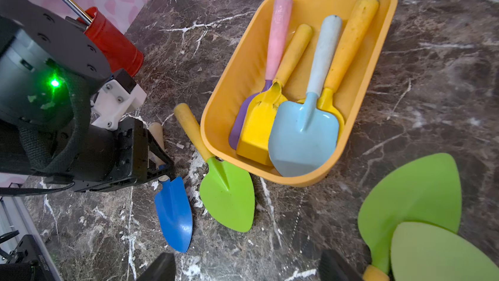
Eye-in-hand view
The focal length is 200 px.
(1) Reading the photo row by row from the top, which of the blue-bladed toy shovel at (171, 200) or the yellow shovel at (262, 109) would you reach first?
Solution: The yellow shovel.
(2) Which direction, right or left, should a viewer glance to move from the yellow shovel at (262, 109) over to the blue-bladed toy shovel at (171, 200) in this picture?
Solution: Left.
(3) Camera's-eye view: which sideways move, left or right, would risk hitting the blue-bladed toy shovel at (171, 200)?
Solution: Left.
